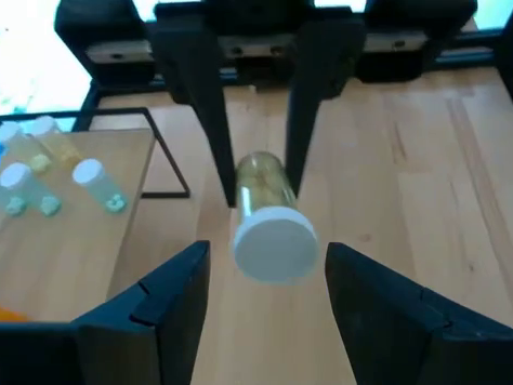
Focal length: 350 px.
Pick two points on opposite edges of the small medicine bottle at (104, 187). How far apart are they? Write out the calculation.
Real size ≈ 6.4 cm
Edge pixels: (78, 163), (124, 206)
Apparent size = √((124 - 78)² + (206 - 163)²) = 63 px
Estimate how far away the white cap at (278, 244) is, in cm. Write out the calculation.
Real size ≈ 2.7 cm
Edge pixels: (232, 244), (317, 244)
Apparent size = 317 - 232 = 85 px
Distance = focal length · real size / apparent size = 350 · 2.7 / 85 = 11.1 cm
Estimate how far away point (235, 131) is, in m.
0.599
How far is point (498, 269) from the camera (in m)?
0.410
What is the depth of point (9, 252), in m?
0.355
